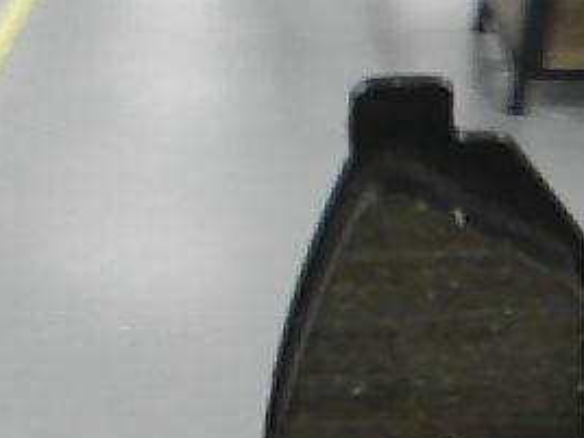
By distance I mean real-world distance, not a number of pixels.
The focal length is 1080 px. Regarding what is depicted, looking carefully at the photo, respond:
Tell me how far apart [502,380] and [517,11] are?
2773mm

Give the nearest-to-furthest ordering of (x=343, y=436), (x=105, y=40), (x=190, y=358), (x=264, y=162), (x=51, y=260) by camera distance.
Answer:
(x=343, y=436), (x=190, y=358), (x=51, y=260), (x=264, y=162), (x=105, y=40)

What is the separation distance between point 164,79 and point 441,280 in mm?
2870

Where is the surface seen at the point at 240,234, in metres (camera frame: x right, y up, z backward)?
(-0.104, -0.033, -2.235)

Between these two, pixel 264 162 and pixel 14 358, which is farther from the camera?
pixel 264 162

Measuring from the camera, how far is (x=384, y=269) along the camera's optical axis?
0.113m

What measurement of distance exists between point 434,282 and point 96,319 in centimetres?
189.1

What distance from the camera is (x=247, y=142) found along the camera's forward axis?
261.0 centimetres

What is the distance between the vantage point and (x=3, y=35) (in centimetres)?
317.1

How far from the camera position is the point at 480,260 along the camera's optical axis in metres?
0.113

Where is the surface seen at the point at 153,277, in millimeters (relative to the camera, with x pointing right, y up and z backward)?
(-261, -114, -2084)

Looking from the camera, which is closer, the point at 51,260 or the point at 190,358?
the point at 190,358

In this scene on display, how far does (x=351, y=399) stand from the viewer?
4.40 inches

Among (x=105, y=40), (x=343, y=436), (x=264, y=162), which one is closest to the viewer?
(x=343, y=436)

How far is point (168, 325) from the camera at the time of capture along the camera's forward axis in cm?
195.0

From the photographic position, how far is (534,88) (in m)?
2.978

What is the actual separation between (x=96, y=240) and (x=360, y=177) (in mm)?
2122

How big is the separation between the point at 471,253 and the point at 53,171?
241.9 cm

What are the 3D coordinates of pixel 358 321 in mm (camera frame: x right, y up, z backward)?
(7, -11, -113)

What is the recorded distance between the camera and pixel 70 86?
9.442 ft

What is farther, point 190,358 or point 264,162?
point 264,162

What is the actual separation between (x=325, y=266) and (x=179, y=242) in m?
2.096

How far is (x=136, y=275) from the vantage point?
2.091 metres
